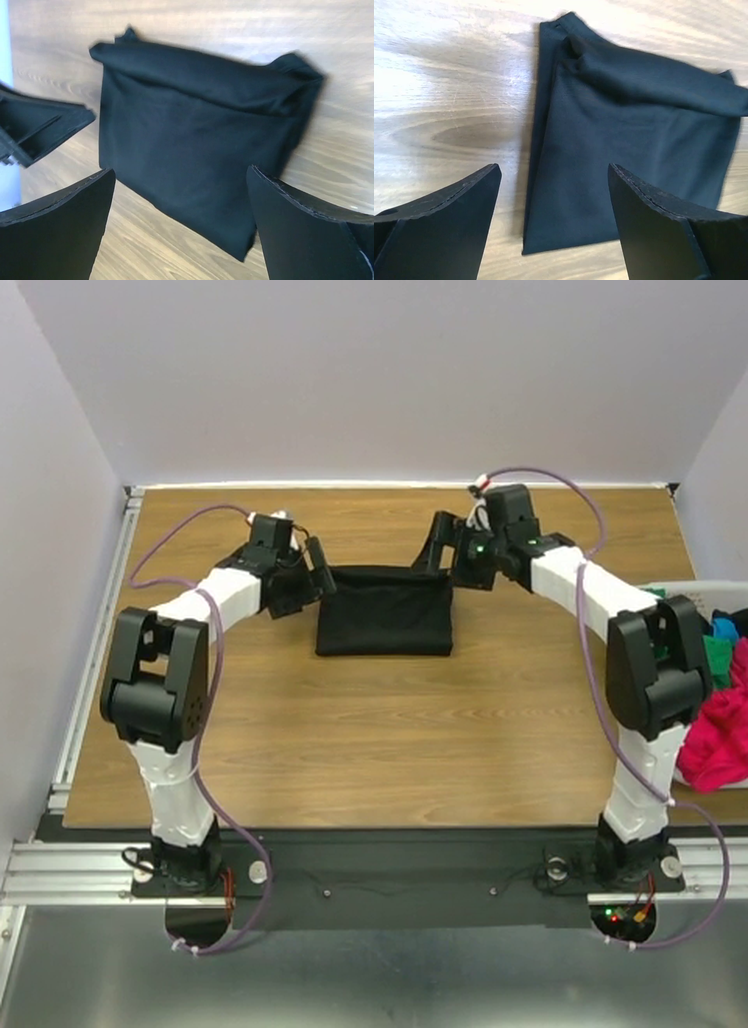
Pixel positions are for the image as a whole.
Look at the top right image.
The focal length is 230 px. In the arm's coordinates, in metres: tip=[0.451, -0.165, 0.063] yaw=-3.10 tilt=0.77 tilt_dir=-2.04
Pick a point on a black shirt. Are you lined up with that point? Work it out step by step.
Black shirt: at (631, 145)
Where the gripper would land, going straight down: (532, 151)
Gap right in the picture ≈ 0.097 m
Gap up in the picture ≈ -0.005 m, ignoring height (the point only appears above the landing spot because of the viewpoint)
Picture right, in the arm's axes = (cos(yaw), sin(yaw)) = (cos(-3.10), sin(-3.10)) = (-0.999, -0.042)
Picture up, in the arm's axes = (-sin(yaw), cos(yaw)) = (0.042, -0.999)
Move = gap right × picture right + gap up × picture up = 0.097 × (-0.999, -0.042) + (-0.005) × (0.042, -0.999) = (-0.097, 0.001) m
New position = tip + move = (0.451, -0.165) + (-0.097, 0.001) = (0.354, -0.164) m
Length of the move = √((-0.097)² + 0.001²) = 0.097 m
Lined up (within 0.02 m)? 0.097 ≥ 0.02, so no
